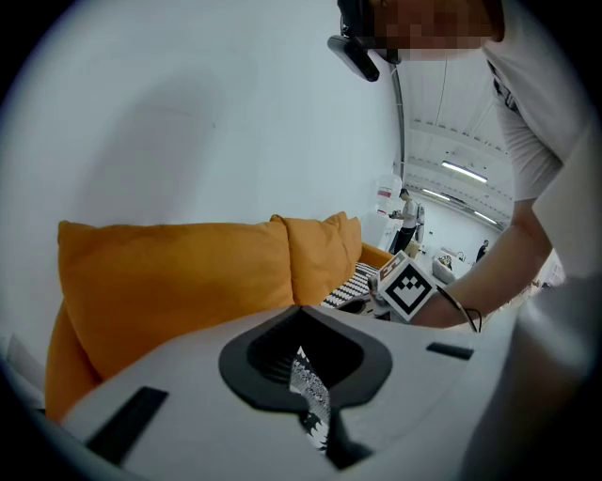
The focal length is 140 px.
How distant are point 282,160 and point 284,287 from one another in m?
0.458

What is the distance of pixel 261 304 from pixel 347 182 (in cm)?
106.1

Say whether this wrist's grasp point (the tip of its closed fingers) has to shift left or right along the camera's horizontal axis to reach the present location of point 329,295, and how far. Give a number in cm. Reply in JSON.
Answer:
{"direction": "right", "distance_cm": 11.2}

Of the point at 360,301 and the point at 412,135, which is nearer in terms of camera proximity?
the point at 360,301

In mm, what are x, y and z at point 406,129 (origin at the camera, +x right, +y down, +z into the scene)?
(2300, -2427, 2261)

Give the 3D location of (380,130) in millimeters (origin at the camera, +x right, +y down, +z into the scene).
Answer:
(961, -1345, 1380)

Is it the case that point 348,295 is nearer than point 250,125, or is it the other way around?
point 250,125

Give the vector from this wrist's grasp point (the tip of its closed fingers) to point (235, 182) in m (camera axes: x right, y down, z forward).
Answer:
(-0.212, -0.225, 0.287)

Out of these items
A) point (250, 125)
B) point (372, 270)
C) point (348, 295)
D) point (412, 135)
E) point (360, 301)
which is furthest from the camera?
point (412, 135)

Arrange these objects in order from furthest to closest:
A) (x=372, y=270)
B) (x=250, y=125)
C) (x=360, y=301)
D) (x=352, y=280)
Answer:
(x=372, y=270)
(x=352, y=280)
(x=250, y=125)
(x=360, y=301)

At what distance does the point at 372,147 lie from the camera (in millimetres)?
1308

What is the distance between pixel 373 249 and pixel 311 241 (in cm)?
92.6

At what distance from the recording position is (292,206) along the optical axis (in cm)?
64.0

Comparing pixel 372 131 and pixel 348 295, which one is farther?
pixel 372 131

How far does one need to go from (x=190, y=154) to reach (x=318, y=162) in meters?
0.580

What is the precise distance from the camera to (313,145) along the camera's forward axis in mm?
609

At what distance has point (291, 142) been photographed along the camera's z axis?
503 millimetres

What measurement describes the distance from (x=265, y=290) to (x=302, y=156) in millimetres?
562

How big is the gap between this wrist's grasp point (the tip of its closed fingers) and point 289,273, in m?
0.272

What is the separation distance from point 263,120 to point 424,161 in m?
5.754

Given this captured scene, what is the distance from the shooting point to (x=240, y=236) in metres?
0.272

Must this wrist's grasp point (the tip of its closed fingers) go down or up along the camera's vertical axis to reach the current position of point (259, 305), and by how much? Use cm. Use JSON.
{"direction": "down", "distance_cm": 9.3}

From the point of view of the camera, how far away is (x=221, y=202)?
0.381 meters

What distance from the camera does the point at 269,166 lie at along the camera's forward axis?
1.553ft

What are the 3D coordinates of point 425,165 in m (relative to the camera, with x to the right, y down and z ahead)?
(4.302, -2.561, 3.748)

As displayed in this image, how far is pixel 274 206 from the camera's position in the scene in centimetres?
55.3

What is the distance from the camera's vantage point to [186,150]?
25.9 cm
